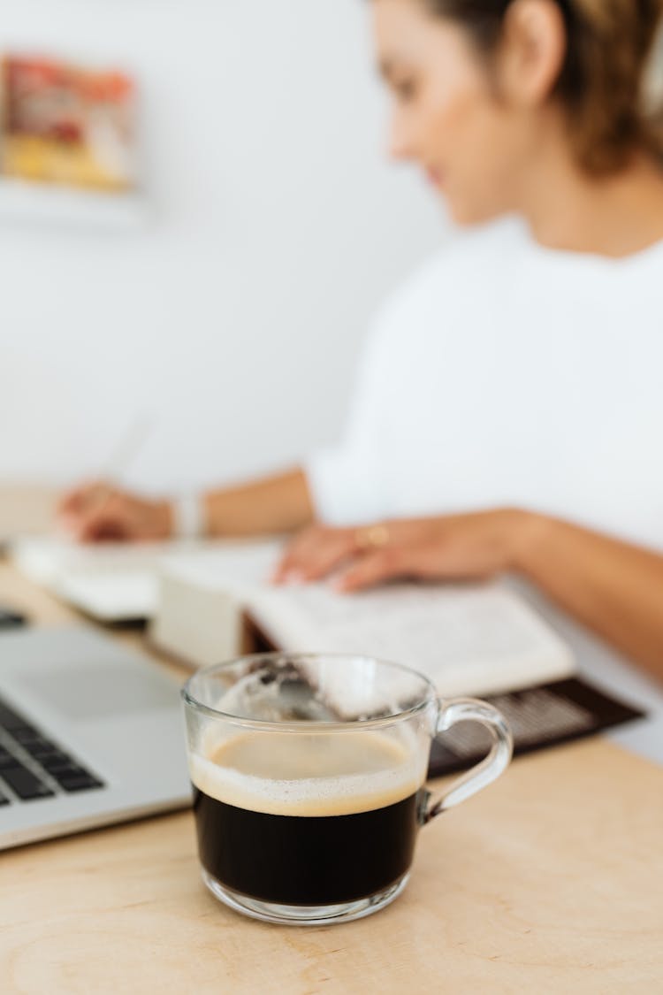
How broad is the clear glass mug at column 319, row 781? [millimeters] roughly 110 mm
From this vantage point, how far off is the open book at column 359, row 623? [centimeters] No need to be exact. Approximately 73 cm.
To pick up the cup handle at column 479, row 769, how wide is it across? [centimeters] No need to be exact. 3 cm, roughly.
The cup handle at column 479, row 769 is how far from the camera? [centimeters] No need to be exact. The depth is 55 cm.
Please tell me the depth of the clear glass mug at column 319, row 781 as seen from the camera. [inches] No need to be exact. I'd say 20 in.
